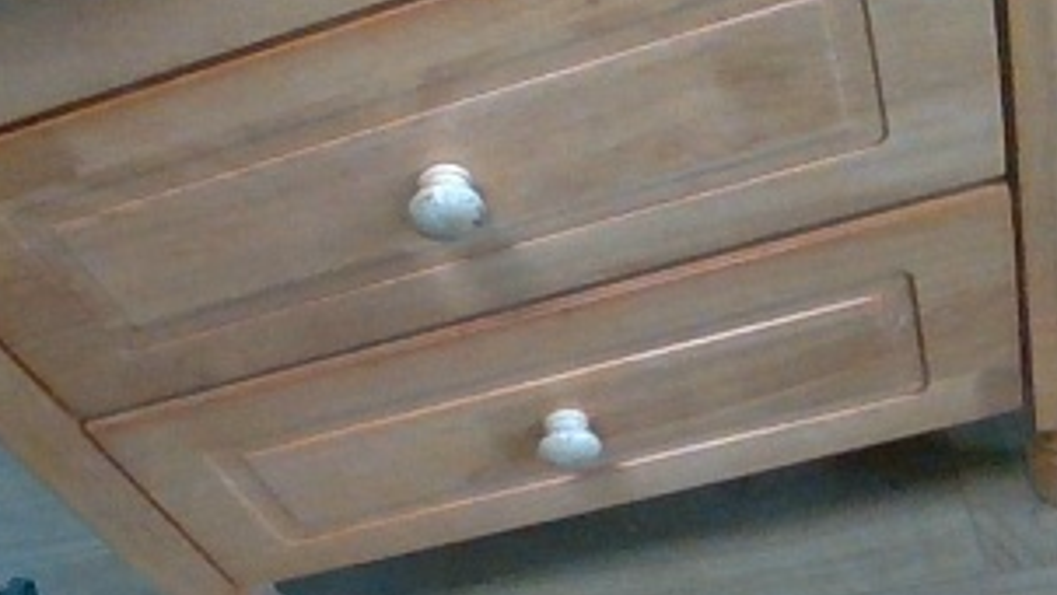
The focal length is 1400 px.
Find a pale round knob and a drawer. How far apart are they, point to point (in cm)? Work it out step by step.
Pale round knob: pixel (446, 204), depth ≈ 45.5 cm
Drawer: pixel (859, 334), depth ≈ 55.0 cm
Gap across the image ≈ 16.7 cm
Depth gap = 55.0 − 45.5 = 9.5 cm
Total distance = √(gap across the image² + depth gap²) = √(16.7² + 9.5²) = 19.2 cm
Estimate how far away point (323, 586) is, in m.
0.790
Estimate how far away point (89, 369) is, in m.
0.540
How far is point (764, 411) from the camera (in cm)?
58.7
